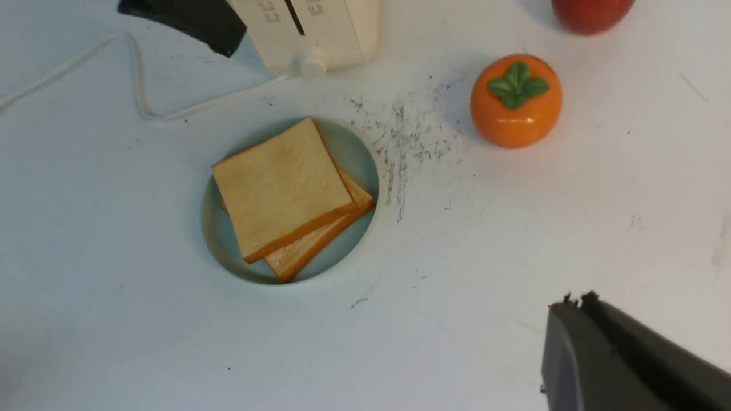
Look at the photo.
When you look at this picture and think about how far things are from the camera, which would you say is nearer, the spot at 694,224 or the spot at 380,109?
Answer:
the spot at 694,224
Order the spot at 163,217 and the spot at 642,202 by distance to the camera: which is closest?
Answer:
the spot at 642,202
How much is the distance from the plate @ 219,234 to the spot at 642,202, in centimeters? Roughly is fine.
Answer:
40 cm
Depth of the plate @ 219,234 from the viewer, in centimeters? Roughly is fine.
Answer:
52 cm
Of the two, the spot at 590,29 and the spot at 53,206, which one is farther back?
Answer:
the spot at 53,206
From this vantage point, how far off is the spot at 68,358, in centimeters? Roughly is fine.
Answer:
51 cm
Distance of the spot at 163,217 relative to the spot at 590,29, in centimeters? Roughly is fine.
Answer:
48 cm
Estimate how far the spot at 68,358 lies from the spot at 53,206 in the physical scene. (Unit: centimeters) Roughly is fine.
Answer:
19 cm
